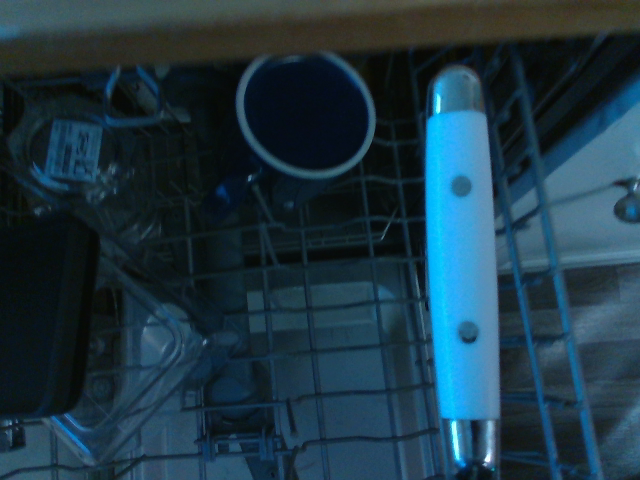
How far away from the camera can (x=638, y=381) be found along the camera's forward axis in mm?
702
